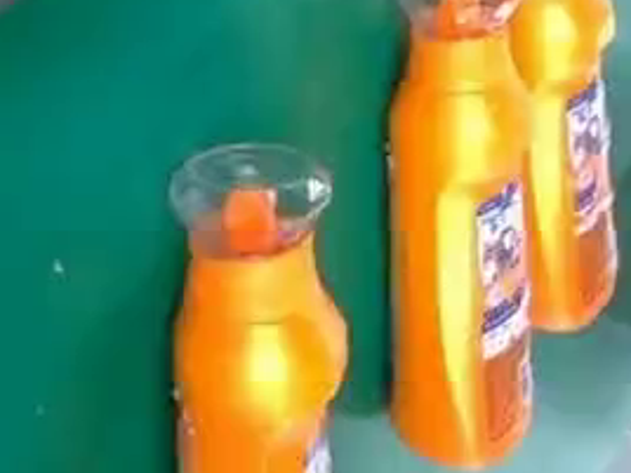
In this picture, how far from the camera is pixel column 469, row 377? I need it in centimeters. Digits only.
56.3

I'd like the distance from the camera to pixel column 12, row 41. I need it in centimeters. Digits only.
32.3

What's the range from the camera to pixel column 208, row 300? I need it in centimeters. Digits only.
39.6

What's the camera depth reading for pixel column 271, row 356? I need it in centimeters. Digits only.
39.5

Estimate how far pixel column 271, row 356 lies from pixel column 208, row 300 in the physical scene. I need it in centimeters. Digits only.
3.3

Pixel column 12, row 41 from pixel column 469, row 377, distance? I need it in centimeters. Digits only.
33.3

